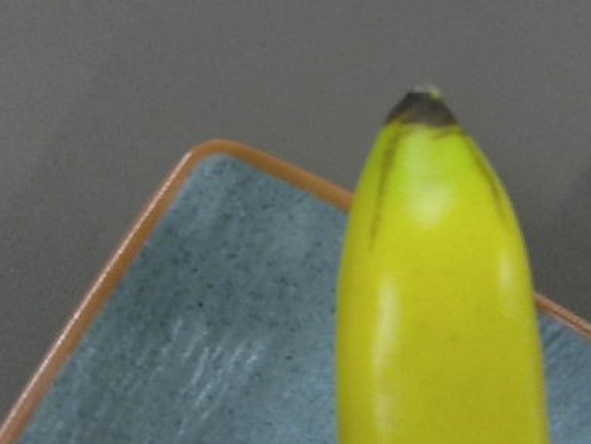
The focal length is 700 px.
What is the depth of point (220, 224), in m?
0.157
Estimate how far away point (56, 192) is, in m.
0.210
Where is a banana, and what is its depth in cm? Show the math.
Location: (440, 394)
Opposite edges: (338, 302), (531, 296)
Size in pixels = √((531 − 338)² + (302 − 296)²) = 193 px
Physical size ≈ 3.6 cm
Distance = focal length × physical size / size in pixels = 700 × 3.6 / 193 = 13.1 cm
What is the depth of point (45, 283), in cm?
20.9
